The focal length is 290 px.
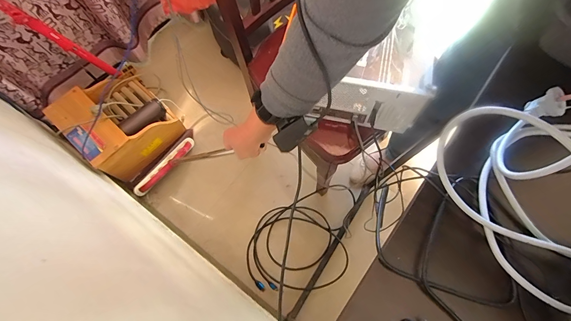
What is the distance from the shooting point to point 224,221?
3.530 feet

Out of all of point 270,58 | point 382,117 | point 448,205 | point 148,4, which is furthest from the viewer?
point 148,4

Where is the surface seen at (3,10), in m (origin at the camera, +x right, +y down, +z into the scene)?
(-0.777, -0.415, 0.813)

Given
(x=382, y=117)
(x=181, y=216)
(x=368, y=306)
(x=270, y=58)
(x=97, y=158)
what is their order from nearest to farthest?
(x=368, y=306)
(x=382, y=117)
(x=270, y=58)
(x=97, y=158)
(x=181, y=216)

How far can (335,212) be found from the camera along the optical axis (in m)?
1.060

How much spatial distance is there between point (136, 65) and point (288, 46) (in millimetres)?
1122

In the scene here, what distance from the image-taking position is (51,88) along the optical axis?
1155 mm

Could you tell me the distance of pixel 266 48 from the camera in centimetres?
81.8

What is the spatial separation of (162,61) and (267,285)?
103.2 cm

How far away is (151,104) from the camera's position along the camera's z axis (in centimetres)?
106.9

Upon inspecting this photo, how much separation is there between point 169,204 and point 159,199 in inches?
1.80

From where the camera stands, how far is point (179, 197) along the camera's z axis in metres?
1.111

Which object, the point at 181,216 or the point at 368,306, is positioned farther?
the point at 181,216

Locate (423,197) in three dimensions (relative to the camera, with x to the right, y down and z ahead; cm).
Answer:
(16.9, 4.6, 36.1)

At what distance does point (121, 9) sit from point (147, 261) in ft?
3.392

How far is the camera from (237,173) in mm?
1140

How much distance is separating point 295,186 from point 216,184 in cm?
30.1

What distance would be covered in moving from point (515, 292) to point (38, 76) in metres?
1.458

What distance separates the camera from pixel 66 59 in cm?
112.1

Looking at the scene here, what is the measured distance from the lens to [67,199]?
576 millimetres

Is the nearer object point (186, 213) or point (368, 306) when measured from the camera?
point (368, 306)

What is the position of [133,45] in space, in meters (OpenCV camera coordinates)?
(-0.650, -0.493, 1.260)

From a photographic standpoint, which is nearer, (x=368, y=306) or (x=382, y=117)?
(x=368, y=306)
